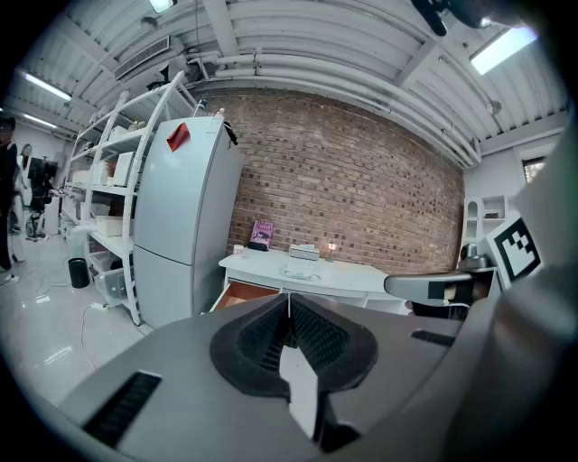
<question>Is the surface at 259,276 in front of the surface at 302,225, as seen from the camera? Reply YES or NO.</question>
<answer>YES</answer>
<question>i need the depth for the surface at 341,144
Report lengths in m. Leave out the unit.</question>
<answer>1.23</answer>
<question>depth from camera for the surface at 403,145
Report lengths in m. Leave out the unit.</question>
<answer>1.25</answer>
